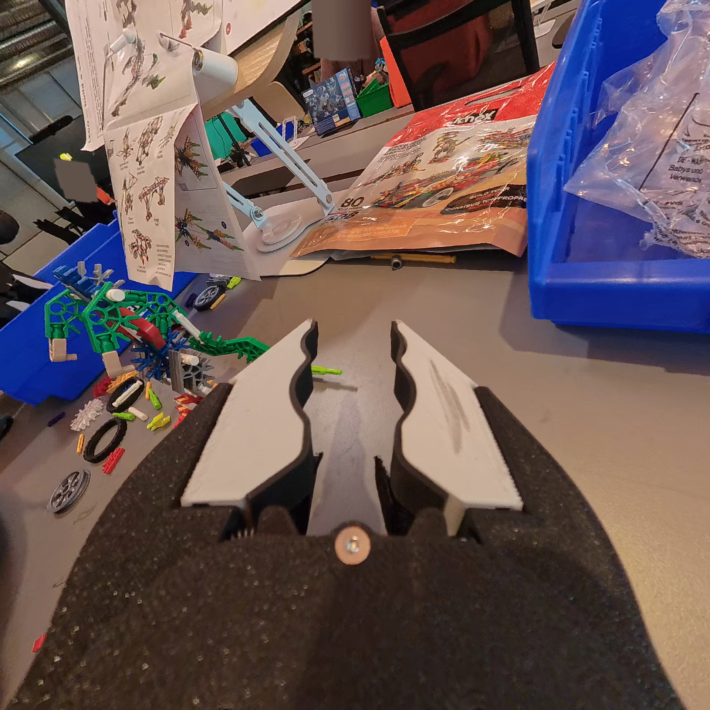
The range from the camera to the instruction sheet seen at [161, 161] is 23 cm.
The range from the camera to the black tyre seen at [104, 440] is 30 cm.
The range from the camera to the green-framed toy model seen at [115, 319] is 16 cm.
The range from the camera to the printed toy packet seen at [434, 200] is 29 cm.
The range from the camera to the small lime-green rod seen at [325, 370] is 21 cm.
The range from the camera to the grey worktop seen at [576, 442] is 14 cm.
